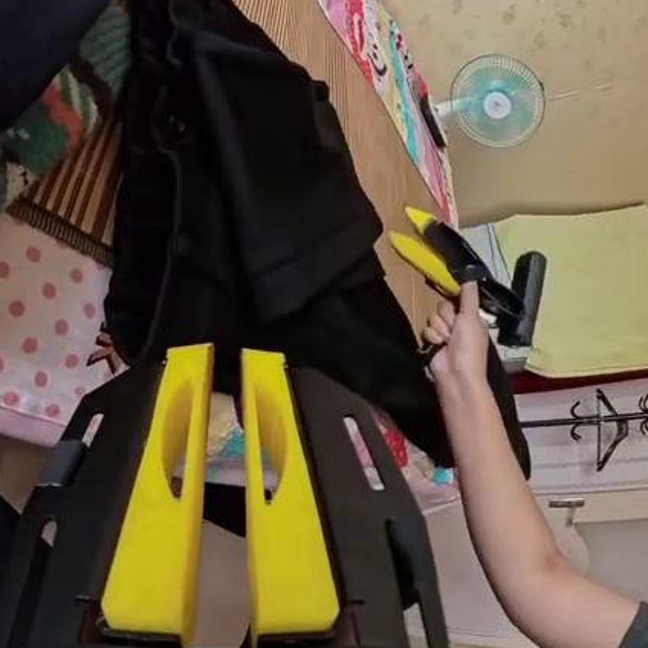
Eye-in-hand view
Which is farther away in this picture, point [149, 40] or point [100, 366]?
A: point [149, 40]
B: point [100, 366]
A
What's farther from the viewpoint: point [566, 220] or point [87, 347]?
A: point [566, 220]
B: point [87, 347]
A
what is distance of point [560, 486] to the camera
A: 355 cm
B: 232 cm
B
